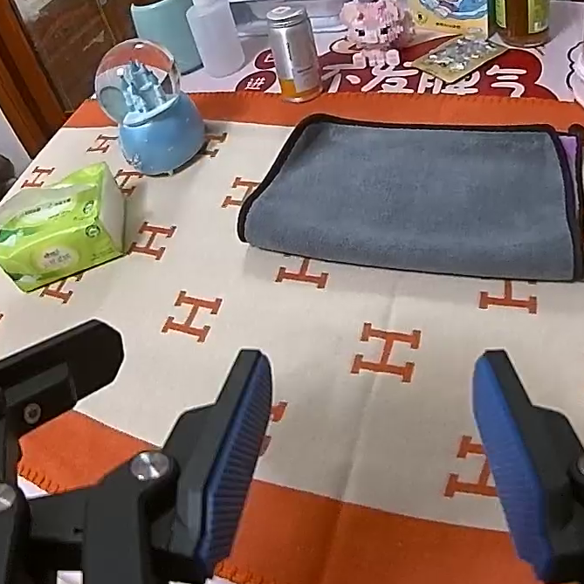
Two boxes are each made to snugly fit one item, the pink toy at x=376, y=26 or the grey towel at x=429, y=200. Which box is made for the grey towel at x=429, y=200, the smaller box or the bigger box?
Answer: the bigger box
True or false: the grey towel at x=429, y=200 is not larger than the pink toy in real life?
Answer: false
